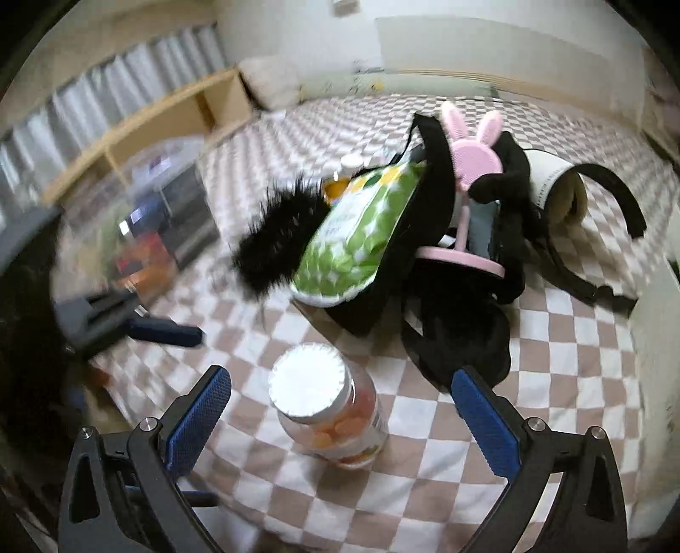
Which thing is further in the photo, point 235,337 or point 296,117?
point 296,117

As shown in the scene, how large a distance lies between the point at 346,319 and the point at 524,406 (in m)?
0.197

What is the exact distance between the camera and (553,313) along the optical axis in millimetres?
225

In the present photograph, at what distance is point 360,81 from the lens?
2.925 feet

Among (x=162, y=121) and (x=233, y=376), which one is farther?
(x=162, y=121)

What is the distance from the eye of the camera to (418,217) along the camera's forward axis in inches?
8.63

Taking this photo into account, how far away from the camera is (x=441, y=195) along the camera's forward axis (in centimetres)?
22.9

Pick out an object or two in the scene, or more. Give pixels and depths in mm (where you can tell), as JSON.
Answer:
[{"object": "jar", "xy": [327, 404], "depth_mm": 120}, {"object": "clear storage bin", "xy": [140, 212]}]

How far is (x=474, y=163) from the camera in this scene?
234 mm

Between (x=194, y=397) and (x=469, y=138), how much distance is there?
0.341m

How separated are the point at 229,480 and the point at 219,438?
1.88 inches

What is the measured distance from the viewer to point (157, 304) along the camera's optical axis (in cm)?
38.5

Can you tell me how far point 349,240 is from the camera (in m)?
0.230

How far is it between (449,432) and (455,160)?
0.270m

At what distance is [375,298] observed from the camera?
225 millimetres

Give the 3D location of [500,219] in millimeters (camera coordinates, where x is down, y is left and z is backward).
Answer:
(-67, -145, -203)

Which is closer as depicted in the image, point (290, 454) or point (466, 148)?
point (290, 454)

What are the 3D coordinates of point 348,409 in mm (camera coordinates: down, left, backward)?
(65, -3, -135)
